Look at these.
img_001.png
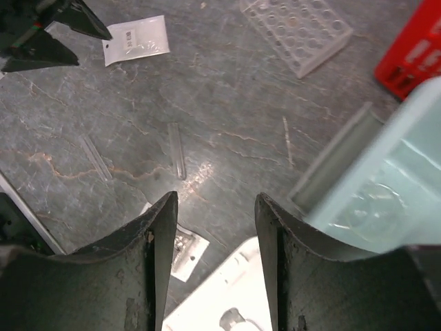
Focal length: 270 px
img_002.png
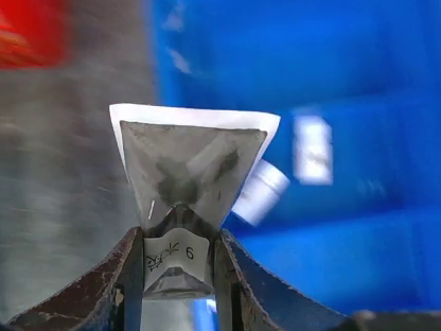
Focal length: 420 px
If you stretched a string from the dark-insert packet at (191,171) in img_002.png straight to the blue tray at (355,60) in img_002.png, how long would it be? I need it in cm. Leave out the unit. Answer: 26.4
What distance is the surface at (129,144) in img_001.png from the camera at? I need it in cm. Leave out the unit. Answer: 37.0
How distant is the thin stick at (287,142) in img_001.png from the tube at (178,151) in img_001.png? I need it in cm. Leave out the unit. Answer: 14.4
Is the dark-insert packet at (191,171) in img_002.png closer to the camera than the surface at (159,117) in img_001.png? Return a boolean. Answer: true
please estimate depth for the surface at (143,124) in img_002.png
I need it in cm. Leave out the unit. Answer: 14.0
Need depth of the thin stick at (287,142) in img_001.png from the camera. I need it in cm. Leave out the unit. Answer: 34.9
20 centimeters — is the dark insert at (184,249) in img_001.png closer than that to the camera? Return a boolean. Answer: false
